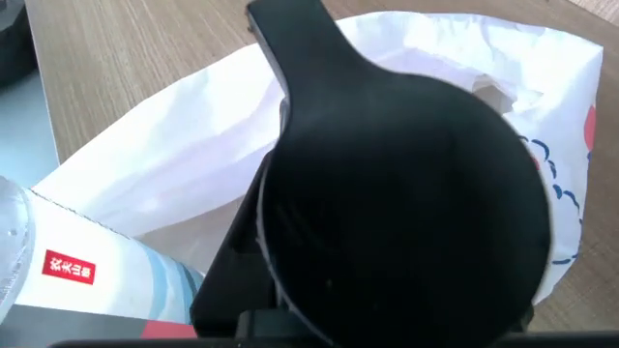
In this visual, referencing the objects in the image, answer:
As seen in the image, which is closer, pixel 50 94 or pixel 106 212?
pixel 106 212

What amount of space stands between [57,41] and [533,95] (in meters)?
0.472

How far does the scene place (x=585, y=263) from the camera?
0.645 feet

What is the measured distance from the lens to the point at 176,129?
203 mm

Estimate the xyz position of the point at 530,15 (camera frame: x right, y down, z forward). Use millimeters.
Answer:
(220, -157, 309)

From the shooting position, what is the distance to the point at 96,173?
7.65 inches

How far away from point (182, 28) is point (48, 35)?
169 millimetres

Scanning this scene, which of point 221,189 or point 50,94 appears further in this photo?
point 50,94

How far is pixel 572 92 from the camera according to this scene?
0.152m

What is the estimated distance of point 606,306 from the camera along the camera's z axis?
7.24 inches

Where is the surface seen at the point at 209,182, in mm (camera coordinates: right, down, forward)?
(-67, 6, 214)

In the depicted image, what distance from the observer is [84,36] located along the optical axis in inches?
14.35

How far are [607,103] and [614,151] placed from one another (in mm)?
50

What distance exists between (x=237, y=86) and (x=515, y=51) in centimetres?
16.2

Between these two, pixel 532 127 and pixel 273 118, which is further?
pixel 273 118

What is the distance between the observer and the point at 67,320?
0.267 ft

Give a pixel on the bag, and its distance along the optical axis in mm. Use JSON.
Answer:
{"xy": [193, 165], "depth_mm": 211}

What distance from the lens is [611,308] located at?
7.23 inches
